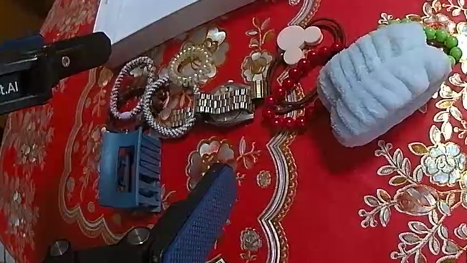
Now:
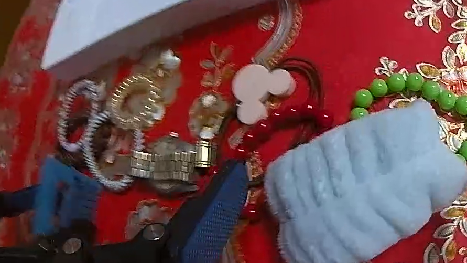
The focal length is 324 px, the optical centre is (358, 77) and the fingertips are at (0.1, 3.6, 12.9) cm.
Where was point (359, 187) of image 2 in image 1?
[383, 64]
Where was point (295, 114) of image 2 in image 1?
[327, 51]
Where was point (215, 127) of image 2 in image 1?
[263, 73]
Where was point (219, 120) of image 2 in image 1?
[266, 67]
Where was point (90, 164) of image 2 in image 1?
[150, 120]
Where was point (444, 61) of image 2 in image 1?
[424, 11]
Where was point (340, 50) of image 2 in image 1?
[352, 11]
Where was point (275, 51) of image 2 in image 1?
[304, 17]
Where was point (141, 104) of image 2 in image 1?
[193, 69]
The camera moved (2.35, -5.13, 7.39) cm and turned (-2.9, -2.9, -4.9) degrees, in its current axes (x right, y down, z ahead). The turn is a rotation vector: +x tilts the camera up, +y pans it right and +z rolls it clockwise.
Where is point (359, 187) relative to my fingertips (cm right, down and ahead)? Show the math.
In image 1: (383, 64)
Lens distortion: small
Corrected for the turn = (383, 64) rotated by (2.9, 2.9, 4.9) degrees = (401, 50)
Parallax in y = 50 - 187 = -137 px
Pixels from centre = 50 - 77 = -27 px
Depth = (focal length * move down - pixels from centre * move ahead) / parallax = (324 * (-5.13) - (-27) * 7.39) / (-137) = (-1662.12 - (-199.53)) / (-137) = -1462.59 / (-137) = 10.7 cm
Right of the camera ~ 0.0 cm
Down from the camera ~ 3.8 cm
Offset = (right, down, depth) - fingertips = (0.0, 3.8, 10.7) - (0.1, 3.6, 12.9) = (-0.1, 0.2, -2.2) cm
Between the fingers? yes
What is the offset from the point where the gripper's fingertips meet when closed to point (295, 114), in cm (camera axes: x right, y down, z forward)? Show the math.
In image 1: (327, 51)
Lens distortion: small
Corrected for the turn = (327, 51) rotated by (2.9, 2.9, 4.9) degrees = (346, 33)
Parallax in y = 33 - 114 = -81 px
Pixels from centre = 33 - 77 = -44 px
Depth = (focal length * move down - pixels from centre * move ahead) / parallax = (324 * (-5.13) - (-44) * 7.39) / (-81) = (-1662.12 - (-325.16)) / (-81) = -1336.96 / (-81) = 16.5 cm
Right of the camera = (x - centre x) * depth / focal length = (295 - 358) * 16.5 / 324 = -3.2 cm
Down from the camera = (y - centre y) * depth / focal length = (114 - 77) * 16.5 / 324 = 1.9 cm
Offset = (right, down, depth) - fingertips = (-3.2, 1.9, 16.5) - (0.1, 3.6, 12.9) = (-3.3, -1.7, 3.6) cm
Between the fingers? no
